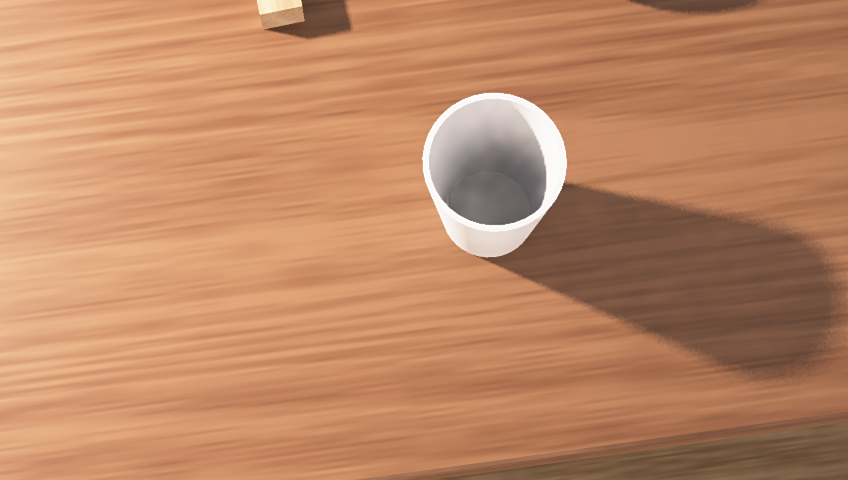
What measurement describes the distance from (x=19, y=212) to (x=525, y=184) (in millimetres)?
277

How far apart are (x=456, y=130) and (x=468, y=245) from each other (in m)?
0.068

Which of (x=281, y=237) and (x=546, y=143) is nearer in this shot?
(x=546, y=143)

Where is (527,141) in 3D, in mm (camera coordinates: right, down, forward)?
(54, -51, 1119)

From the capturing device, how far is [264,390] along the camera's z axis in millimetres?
1151

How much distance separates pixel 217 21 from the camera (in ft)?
3.940

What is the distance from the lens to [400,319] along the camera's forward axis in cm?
116.1

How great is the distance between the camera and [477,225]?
1.069 metres

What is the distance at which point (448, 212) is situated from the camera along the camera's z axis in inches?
42.14

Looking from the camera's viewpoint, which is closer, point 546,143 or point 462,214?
point 546,143

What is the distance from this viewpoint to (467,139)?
3.697 ft

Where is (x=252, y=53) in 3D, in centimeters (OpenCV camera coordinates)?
(-9.5, -10.4, 119.7)

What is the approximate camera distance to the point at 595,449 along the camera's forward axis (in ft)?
3.757

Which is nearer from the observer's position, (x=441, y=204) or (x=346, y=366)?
(x=441, y=204)

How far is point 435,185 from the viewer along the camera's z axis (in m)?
1.104

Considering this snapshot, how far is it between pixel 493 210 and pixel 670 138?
10.7 centimetres

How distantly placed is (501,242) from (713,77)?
172 millimetres
